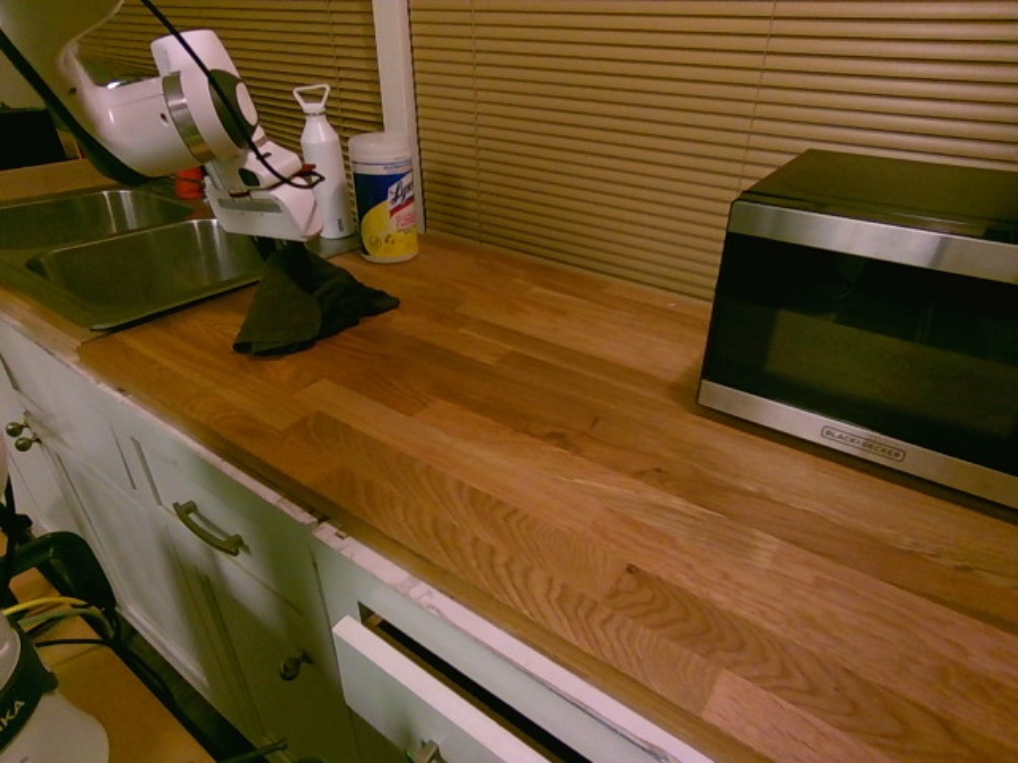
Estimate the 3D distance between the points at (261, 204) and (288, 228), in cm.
5.1
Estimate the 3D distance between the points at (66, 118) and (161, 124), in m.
0.084
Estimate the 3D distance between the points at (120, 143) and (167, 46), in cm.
13.2
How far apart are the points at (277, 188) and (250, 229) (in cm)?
12.2
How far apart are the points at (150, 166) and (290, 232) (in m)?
0.176
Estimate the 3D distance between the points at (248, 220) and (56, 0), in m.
0.390
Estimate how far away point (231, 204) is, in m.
0.871
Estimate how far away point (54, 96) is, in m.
0.587
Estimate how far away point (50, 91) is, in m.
0.581
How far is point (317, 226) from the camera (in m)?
0.823
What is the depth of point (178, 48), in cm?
69.8
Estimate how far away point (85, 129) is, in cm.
63.6
